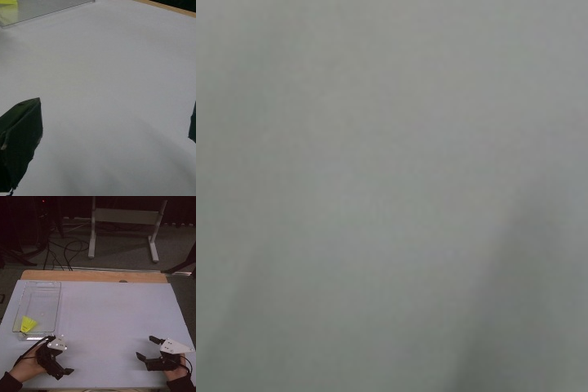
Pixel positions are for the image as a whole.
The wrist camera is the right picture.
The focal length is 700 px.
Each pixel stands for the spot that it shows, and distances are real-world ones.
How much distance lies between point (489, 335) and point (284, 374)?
0.138ft

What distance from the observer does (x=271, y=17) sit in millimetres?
156

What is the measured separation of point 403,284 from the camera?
0.468 feet

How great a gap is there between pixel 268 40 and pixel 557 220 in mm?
75

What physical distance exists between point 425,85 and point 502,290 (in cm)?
4.9

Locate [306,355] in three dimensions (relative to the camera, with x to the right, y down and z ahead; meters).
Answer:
(-0.017, 0.031, 0.134)

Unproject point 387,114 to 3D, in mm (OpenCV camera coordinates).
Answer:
(-1, -18, 154)

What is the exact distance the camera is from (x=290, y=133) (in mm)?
148

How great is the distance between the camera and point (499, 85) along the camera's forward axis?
6.40 inches

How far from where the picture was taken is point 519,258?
150mm

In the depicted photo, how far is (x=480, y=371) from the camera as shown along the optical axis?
0.140 m

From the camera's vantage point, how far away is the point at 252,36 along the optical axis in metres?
0.153

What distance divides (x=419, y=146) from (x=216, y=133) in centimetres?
4.3

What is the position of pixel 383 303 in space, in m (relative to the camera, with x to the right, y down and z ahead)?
(-0.002, 0.022, 0.140)

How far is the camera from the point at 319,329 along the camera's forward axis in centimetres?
13.6

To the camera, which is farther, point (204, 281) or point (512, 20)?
point (512, 20)

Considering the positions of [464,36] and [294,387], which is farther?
[464,36]

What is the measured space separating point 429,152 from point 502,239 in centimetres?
2.5

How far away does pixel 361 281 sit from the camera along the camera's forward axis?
141 mm
